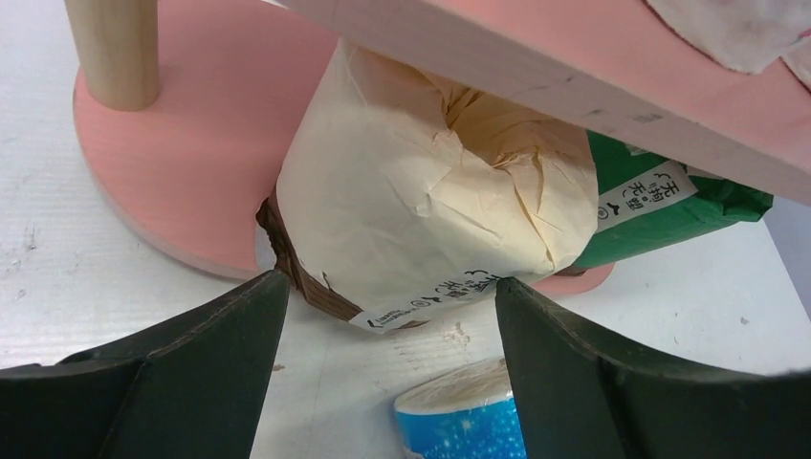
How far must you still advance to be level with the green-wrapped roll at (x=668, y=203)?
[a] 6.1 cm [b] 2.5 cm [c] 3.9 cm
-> a
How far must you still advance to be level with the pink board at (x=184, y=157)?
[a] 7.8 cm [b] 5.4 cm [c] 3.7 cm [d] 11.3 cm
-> a
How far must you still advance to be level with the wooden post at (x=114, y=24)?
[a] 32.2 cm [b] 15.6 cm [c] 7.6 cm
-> c
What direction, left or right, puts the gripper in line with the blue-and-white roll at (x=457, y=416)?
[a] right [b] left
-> a
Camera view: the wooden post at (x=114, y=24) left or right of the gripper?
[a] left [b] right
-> a
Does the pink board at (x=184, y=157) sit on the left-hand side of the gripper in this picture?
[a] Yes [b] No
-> a
